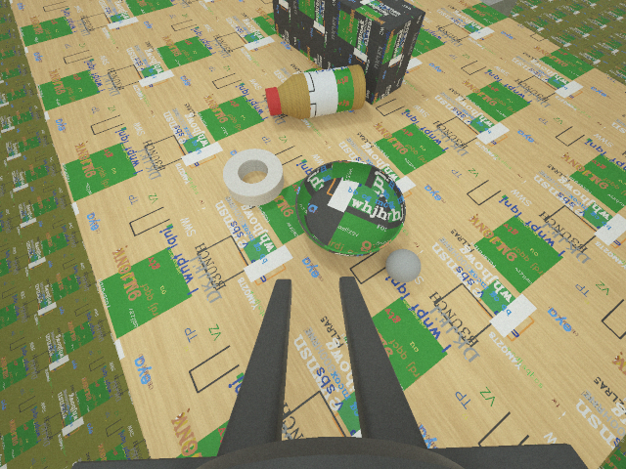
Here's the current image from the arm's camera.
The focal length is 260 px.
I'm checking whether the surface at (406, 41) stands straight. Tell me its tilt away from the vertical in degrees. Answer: ~0 deg
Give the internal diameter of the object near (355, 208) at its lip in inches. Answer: ~4.1 inches
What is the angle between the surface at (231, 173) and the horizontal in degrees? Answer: ~0 deg
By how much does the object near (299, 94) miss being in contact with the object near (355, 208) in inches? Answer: ~3.3 inches
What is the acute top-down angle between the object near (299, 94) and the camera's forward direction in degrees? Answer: ~73 deg
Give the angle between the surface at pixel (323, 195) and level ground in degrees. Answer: ~0 deg
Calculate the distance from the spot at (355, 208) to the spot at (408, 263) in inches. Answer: ~3.2 inches
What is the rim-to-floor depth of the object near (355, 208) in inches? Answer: ~0.8 inches
